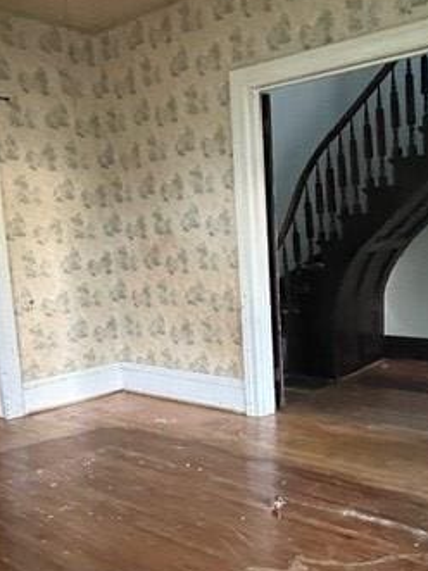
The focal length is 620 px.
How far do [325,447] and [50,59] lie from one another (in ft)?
11.4

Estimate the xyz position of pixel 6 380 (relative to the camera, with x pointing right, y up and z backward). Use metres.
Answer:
(-1.51, -0.70, -4.60)

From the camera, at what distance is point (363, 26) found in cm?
346

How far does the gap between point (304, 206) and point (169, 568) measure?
3.70m

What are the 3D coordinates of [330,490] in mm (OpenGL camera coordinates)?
(572, -1009, -2926)

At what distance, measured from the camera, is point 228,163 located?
4.24m

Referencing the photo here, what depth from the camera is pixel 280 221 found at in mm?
6273

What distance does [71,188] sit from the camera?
498 centimetres

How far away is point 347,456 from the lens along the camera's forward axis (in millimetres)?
3379

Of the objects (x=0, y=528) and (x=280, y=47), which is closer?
(x=0, y=528)

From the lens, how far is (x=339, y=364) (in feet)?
17.0

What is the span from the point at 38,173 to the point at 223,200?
4.83 ft

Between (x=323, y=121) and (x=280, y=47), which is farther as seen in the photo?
(x=323, y=121)

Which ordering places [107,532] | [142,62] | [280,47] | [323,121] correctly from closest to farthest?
[107,532] < [280,47] < [142,62] < [323,121]

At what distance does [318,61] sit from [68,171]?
87.1 inches

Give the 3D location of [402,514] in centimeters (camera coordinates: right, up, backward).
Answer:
(83, -101, -260)

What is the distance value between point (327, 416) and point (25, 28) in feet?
11.5

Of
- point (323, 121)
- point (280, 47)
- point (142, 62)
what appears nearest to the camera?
point (280, 47)

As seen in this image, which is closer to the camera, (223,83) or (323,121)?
(223,83)

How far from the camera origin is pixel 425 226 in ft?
18.2

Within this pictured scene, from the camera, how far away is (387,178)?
4814mm

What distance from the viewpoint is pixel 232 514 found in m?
2.74

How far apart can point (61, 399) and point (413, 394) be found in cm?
273
